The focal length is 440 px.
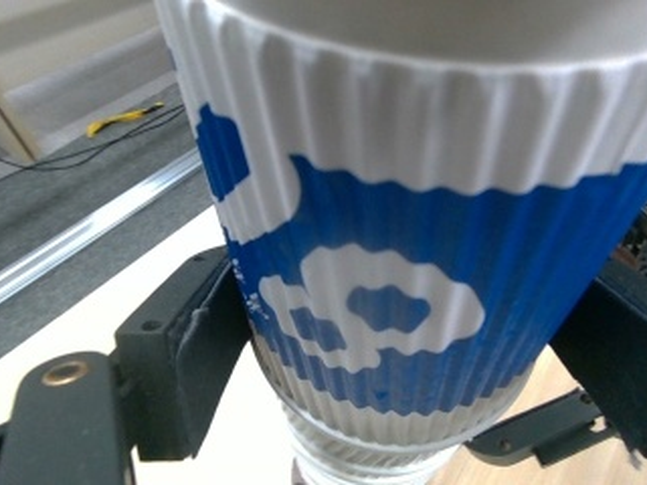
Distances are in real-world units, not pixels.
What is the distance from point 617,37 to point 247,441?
1.335 feet

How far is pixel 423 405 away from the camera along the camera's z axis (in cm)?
7.1

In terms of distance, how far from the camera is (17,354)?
43.2 cm

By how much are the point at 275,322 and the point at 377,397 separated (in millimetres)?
20

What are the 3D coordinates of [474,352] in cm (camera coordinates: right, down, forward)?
(2.2, 1.6, 6.1)

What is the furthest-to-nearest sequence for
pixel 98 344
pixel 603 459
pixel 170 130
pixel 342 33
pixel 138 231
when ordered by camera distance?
pixel 170 130 > pixel 138 231 > pixel 98 344 > pixel 603 459 > pixel 342 33

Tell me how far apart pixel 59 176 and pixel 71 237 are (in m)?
0.273

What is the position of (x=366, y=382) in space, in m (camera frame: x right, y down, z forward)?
(0.007, 0.022, 0.068)

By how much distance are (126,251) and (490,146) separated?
53.91 inches

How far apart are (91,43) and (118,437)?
1.723 meters

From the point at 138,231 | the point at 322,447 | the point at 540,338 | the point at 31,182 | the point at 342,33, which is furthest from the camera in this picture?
the point at 31,182

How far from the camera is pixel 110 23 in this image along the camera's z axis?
1.485m

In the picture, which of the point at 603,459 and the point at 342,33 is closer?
the point at 342,33

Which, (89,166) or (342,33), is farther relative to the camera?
(89,166)

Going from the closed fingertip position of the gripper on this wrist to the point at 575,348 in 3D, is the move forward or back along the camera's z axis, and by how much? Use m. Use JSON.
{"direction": "back", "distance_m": 0.031}

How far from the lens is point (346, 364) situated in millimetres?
66

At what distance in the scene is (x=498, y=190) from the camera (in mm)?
42

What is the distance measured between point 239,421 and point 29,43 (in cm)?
141.2

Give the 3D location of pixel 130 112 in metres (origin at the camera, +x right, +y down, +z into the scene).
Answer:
(-0.703, -0.478, 1.643)

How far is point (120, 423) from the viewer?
5.9 cm

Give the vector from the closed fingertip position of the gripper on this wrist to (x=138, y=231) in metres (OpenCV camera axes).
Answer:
(-0.560, -0.039, 1.214)

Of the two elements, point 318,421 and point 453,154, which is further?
point 318,421

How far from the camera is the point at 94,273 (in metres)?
1.236

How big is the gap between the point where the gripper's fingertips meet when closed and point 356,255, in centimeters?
6.3

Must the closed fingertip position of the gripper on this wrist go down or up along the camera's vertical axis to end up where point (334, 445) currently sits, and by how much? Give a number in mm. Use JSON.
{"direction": "down", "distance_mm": 34}

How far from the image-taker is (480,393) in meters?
0.071

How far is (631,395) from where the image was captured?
0.067 m
